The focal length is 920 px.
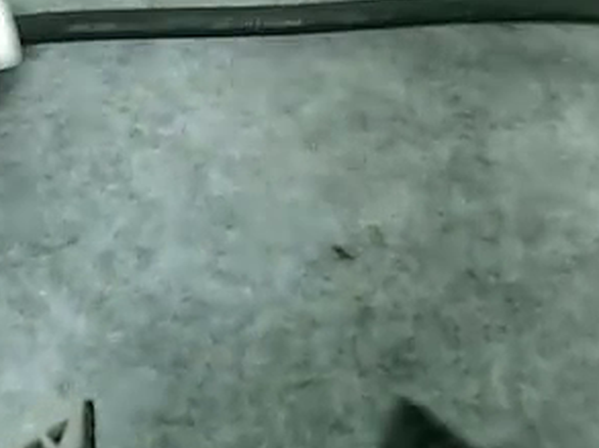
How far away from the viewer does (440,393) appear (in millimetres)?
161

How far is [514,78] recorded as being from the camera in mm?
174

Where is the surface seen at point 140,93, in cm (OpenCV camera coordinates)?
(-2.8, -2.3, 16.5)

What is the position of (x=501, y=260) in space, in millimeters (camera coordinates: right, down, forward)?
(35, 7, 167)

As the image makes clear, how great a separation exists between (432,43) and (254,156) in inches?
1.52

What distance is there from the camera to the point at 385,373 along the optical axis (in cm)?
16.0

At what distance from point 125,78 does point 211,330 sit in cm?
4.8

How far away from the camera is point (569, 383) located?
6.48 inches

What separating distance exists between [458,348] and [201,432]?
0.154 ft

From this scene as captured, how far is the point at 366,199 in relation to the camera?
0.545 feet

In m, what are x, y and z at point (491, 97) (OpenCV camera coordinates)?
(0.034, -0.023, 0.173)

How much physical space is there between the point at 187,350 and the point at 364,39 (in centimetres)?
6.5

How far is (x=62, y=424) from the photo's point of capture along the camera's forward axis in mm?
112

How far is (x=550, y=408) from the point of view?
0.163 m

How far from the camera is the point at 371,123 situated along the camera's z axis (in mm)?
169

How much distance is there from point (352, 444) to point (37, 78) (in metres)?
0.085

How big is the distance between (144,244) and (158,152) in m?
0.017

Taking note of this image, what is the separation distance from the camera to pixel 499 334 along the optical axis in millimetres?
165
